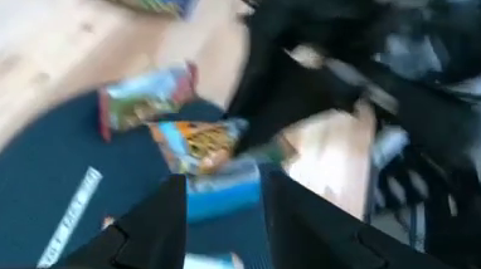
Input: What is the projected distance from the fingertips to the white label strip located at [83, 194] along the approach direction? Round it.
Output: around 7 inches
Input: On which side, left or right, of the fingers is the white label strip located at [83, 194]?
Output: left
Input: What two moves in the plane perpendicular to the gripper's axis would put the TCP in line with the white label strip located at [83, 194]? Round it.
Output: 4 inches to the left, 4 inches down
